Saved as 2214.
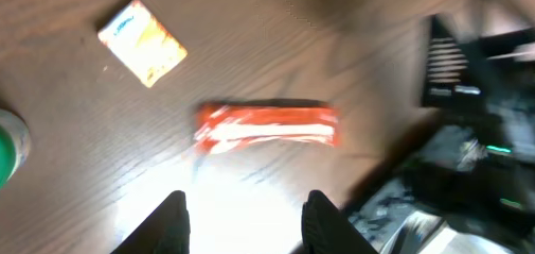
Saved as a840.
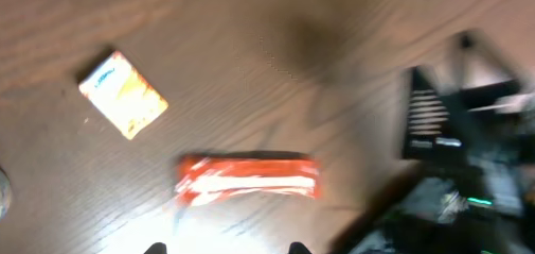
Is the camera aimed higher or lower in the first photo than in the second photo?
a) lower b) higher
a)
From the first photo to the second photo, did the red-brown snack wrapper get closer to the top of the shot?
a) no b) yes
a)
